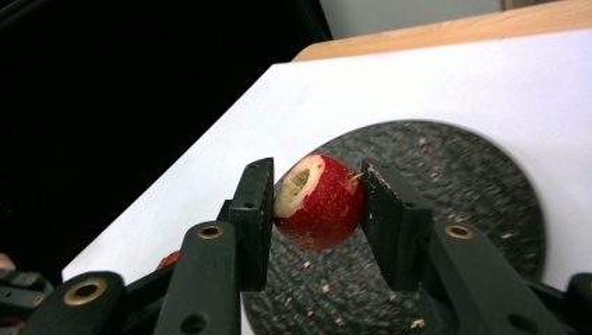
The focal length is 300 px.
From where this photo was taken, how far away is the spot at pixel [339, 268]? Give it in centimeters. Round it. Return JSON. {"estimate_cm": 21}
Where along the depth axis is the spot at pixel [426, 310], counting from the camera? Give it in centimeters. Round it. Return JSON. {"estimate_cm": 7}
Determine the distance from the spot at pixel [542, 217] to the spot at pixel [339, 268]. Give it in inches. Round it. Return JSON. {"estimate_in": 5}
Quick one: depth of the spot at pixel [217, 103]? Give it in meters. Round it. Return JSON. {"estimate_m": 0.84}
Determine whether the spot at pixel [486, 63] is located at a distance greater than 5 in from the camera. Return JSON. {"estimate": true}
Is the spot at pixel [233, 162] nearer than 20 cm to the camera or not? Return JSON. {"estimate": false}
